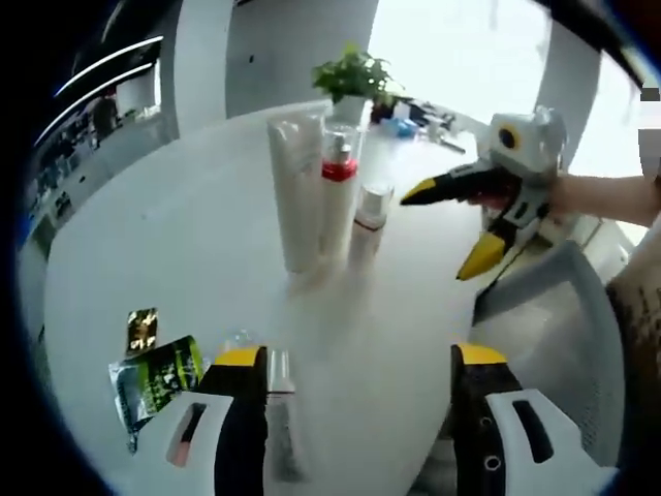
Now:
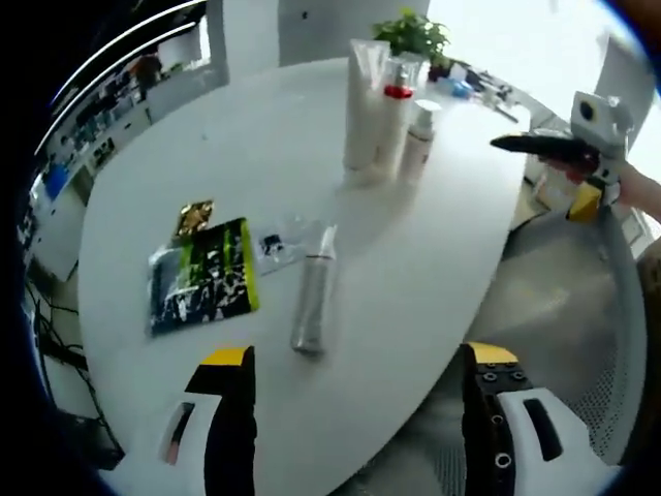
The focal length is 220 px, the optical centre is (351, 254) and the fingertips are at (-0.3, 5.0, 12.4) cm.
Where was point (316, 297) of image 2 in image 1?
[284, 438]
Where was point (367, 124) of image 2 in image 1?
[305, 219]
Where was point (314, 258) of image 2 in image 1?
[272, 396]
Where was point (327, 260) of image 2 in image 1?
[287, 395]
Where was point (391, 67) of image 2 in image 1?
[330, 140]
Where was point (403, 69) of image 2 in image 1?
[344, 141]
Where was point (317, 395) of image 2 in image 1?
out of view
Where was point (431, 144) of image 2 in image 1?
[381, 230]
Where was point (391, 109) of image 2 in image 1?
[333, 192]
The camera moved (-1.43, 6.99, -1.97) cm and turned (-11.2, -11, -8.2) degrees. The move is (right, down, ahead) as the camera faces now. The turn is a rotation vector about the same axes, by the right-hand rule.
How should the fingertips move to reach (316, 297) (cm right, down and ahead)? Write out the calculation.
Same point in image 1: (284, 438)
Lens distortion: too large to triangulate
Estimated depth ≈ 17.1 cm
Right of the camera = (x − centre x) × depth / focal length = (316 − 351) × 17.1 / 220 = -2.7 cm
Down from the camera = (y − centre y) × depth / focal length = (297 − 254) × 17.1 / 220 = 3.3 cm
Offset = (right, down, depth) − fingertips = (-2.7, 3.3, 17.1) − (-0.3, 5.0, 12.4) = (-2.4, -1.7, 4.7) cm
Between the fingers? no
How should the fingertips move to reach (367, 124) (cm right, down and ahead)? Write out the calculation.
Same point in image 1: (305, 219)
Lens distortion: too large to triangulate
Estimated depth ≈ 20.2 cm
Right of the camera ≈ 1.6 cm
Down from the camera ≈ -13.7 cm
Offset = (right, down, depth) − fingertips = (1.6, -13.7, 20.2) − (-0.3, 5.0, 12.4) = (1.9, -18.7, 7.8) cm
Between the fingers? no
